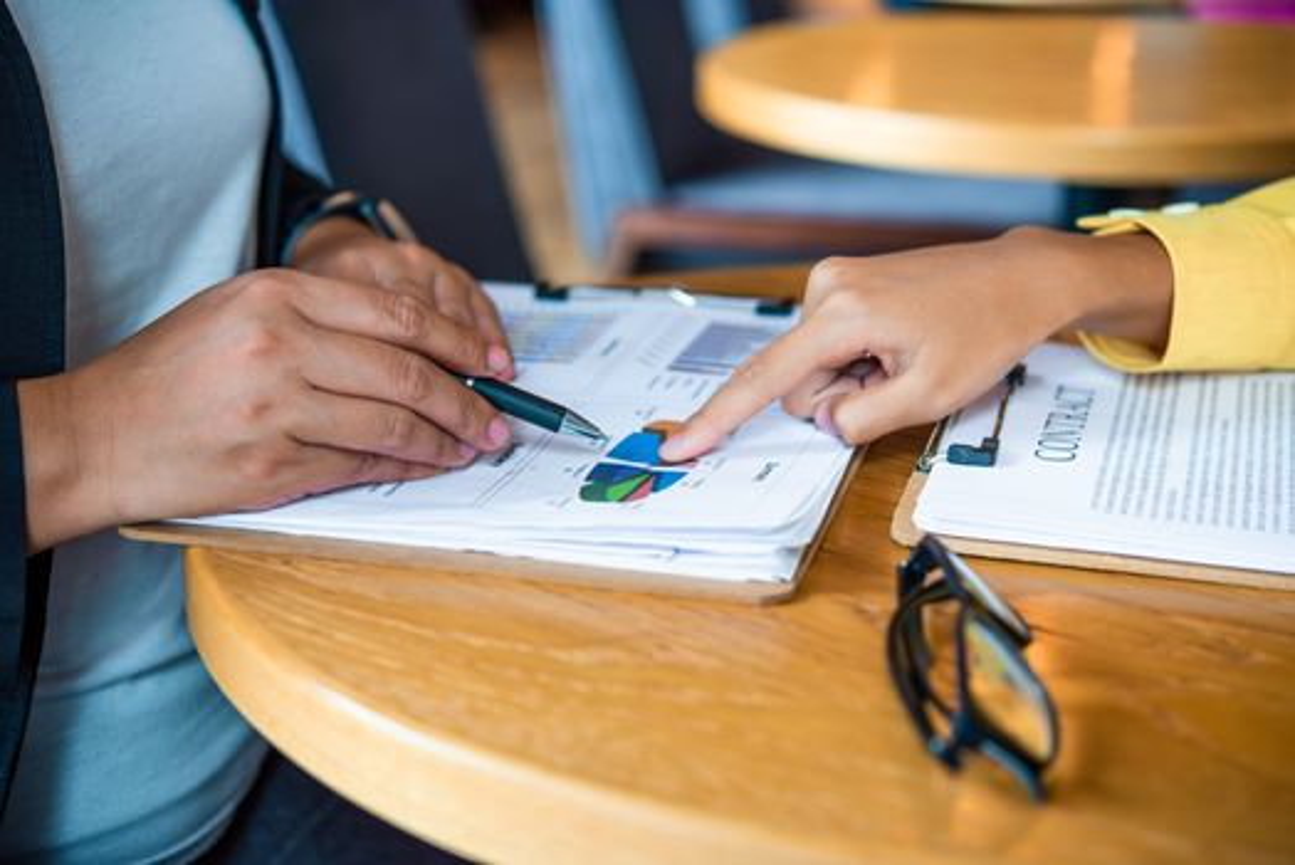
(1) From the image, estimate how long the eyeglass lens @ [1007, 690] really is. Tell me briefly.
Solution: I'd guess 0.050 m.
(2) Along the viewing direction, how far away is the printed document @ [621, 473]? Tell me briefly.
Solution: It's about 0.823 m away.
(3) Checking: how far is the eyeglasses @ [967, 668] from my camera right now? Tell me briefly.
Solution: 0.673 m, roughly.
